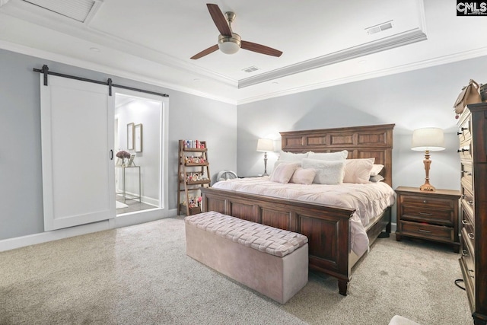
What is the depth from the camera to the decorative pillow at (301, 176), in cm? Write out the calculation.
Edge pixels: (291, 175), (314, 178)
True size across the line of sight ≈ 32.2 cm
Size in pixels = √((314 - 291)² + (178 - 175)²) = 23 px
Focal length ≈ 220 px
Distance = focal length × true size / size in pixels = 220 × 32.2 / 23 = 308.0 cm
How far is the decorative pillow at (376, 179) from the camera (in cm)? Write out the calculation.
Edge pixels: (369, 180), (384, 178)
True size across the line of sight ≈ 22.4 cm
Size in pixels = √((384 - 369)² + (180 - 178)²) = 15 px
Distance = focal length × true size / size in pixels = 220 × 22.4 / 15 = 328.5 cm
